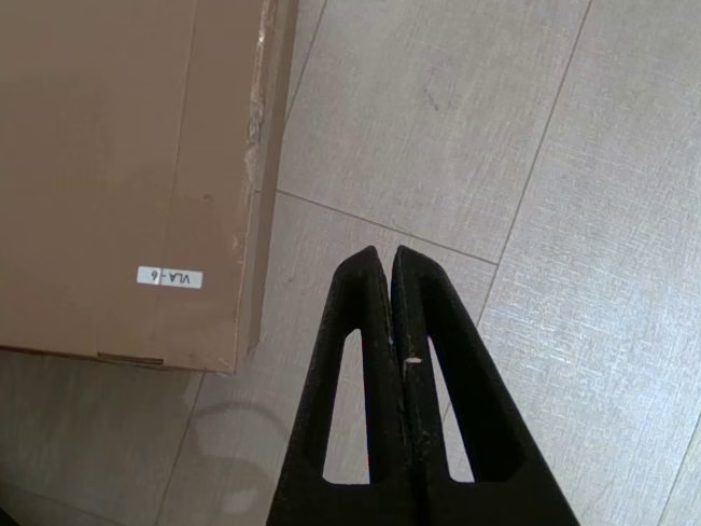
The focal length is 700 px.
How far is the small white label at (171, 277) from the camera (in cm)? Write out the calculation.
Real size ≈ 4.3 cm
Endpoints: (137, 274), (202, 280)
Apparent size = √((202 − 137)² + (280 − 274)²) = 65 px
Depth = focal length × real size ÷ apparent size = 700 × 4.3 ÷ 65 = 46.3 cm
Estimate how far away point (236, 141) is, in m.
0.46
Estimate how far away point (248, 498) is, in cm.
64.4
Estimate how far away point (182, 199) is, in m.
0.46
